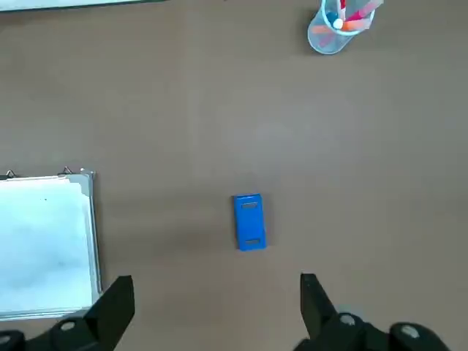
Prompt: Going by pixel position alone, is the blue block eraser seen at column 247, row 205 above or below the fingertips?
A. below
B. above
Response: B.

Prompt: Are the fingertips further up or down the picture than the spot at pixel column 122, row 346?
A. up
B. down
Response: A.

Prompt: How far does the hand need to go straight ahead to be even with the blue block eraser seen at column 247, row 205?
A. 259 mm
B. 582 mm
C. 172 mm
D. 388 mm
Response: D.

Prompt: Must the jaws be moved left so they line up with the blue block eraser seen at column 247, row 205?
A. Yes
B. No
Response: B.

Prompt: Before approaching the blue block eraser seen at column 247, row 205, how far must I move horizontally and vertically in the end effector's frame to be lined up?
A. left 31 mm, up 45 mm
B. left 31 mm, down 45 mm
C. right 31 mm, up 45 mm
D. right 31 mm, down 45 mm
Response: D.

